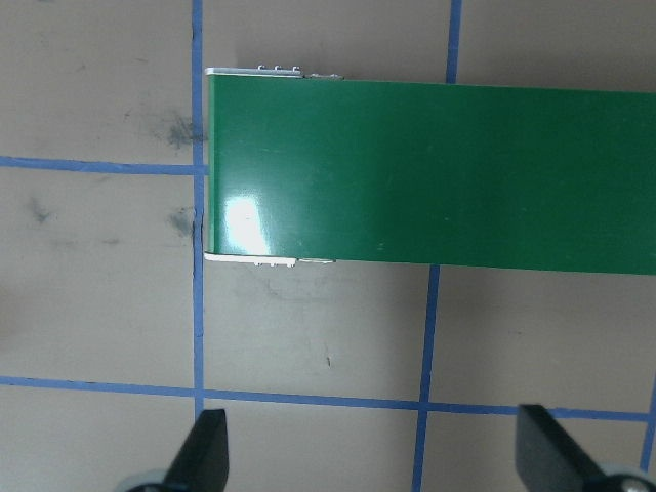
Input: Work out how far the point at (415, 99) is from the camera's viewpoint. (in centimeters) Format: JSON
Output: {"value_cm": 39.0}
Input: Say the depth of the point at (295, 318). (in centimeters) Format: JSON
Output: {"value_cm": 49.4}
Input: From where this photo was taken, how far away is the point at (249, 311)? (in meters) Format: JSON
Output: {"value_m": 0.495}
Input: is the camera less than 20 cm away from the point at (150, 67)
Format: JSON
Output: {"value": false}
